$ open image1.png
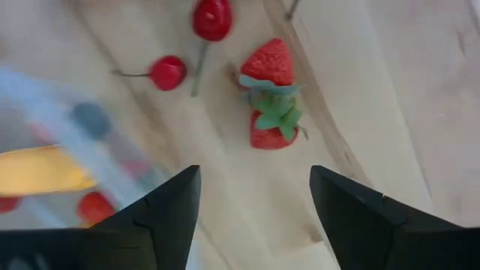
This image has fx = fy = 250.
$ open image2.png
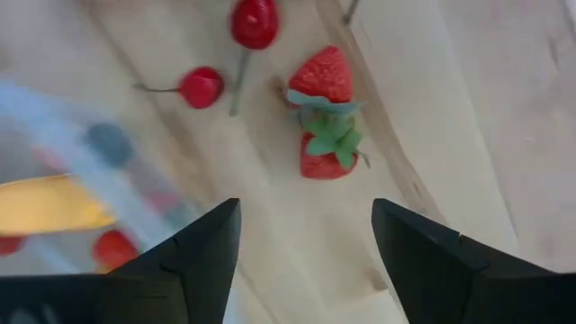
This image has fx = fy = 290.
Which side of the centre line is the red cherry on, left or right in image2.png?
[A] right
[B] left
[B]
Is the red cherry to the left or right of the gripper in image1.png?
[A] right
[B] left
[B]
